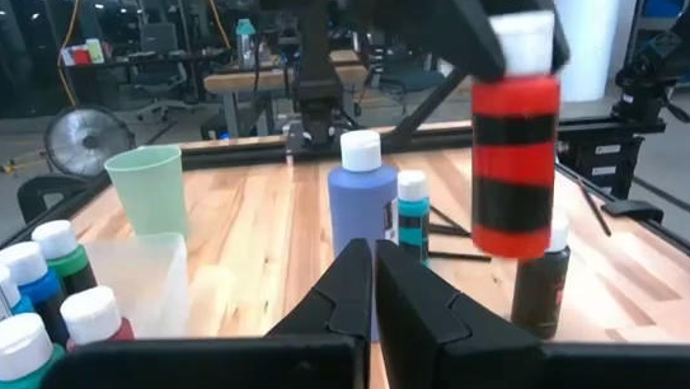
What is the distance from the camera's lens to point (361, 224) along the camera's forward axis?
27.1 centimetres

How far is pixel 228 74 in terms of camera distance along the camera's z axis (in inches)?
77.44

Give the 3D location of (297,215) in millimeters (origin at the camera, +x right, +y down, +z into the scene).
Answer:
(-62, 27, 542)

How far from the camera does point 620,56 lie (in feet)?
12.261

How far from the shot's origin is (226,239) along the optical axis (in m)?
0.493

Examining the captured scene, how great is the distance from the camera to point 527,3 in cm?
16.8

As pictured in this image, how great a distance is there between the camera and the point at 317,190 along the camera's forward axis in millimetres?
614

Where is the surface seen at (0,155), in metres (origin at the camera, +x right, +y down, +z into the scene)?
(-3.054, -0.344, 3.590)

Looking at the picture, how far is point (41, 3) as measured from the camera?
3883 mm

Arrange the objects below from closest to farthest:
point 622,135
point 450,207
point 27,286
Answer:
point 27,286
point 450,207
point 622,135

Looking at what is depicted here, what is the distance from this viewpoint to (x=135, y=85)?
418.4 centimetres

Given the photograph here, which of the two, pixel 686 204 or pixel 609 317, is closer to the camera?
pixel 609 317

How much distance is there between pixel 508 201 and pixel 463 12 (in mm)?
76

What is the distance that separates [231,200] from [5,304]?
0.371m

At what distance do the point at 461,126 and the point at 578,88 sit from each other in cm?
353.8

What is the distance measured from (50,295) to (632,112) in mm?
902

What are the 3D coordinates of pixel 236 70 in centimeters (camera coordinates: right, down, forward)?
(-53.8, -61.8, 203.3)

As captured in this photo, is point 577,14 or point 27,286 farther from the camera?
point 577,14

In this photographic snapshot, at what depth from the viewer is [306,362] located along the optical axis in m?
0.036

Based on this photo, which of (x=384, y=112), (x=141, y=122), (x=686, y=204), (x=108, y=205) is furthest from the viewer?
(x=141, y=122)

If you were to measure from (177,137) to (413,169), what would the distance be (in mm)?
3287

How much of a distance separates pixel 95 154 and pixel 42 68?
1839mm

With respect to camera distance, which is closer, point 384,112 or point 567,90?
point 384,112
